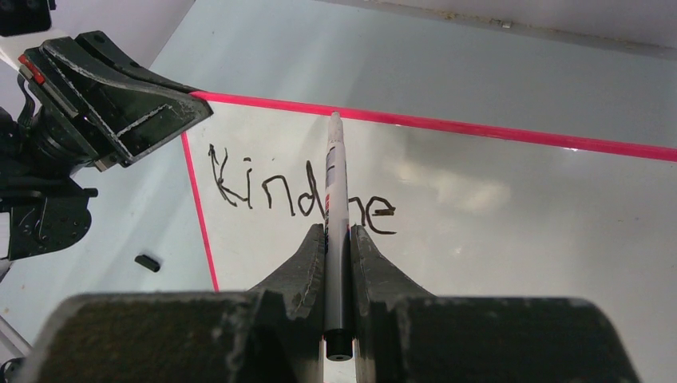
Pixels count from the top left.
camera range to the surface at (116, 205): 22.1 inches
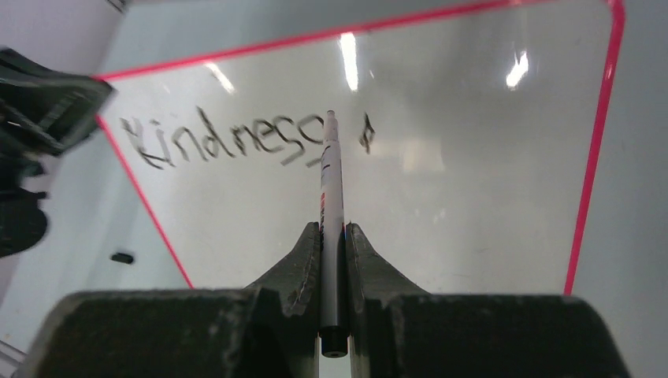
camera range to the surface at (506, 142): 9.5 inches
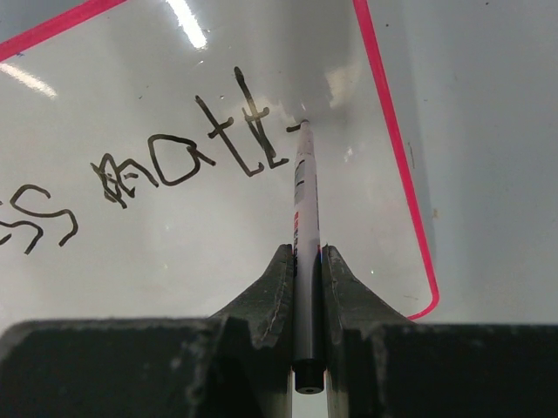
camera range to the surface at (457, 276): 12.7 inches
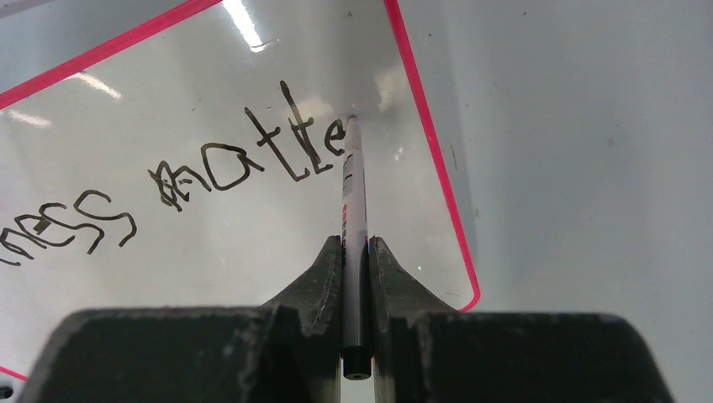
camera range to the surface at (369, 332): 4.1 inches
